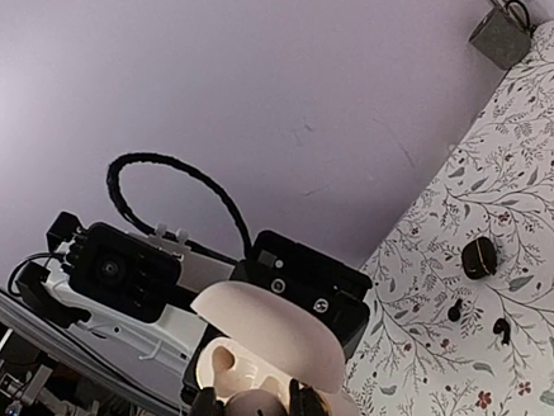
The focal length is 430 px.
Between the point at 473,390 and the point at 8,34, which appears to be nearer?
the point at 473,390

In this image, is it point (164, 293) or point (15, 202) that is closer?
point (164, 293)

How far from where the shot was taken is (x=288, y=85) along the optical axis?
675mm

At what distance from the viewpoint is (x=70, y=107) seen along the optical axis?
0.611 metres

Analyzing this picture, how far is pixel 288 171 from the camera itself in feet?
2.344

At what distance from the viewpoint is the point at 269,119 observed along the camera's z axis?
2.244 ft

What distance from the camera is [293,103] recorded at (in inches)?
26.95

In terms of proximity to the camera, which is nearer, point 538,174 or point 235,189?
point 538,174

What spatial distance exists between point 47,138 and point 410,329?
1.987 ft

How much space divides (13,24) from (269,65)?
16.65 inches

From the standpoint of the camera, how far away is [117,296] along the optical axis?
0.640 feet

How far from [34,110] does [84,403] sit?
1.070 metres

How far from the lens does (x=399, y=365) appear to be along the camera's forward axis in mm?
503

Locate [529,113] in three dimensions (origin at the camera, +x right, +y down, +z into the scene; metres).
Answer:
(0.382, -0.136, 0.567)

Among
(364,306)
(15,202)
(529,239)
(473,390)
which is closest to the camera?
(364,306)

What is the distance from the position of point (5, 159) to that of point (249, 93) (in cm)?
41.7

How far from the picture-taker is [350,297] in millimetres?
209

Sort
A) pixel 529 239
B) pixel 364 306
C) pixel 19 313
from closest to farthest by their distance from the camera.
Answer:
1. pixel 364 306
2. pixel 529 239
3. pixel 19 313

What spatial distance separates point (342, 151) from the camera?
725mm

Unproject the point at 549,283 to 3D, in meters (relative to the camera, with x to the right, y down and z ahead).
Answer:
(0.291, 0.083, 0.396)

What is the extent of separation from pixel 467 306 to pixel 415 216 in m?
0.220

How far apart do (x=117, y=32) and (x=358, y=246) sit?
0.550 meters

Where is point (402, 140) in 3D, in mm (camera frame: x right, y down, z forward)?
(224, -118, 742)
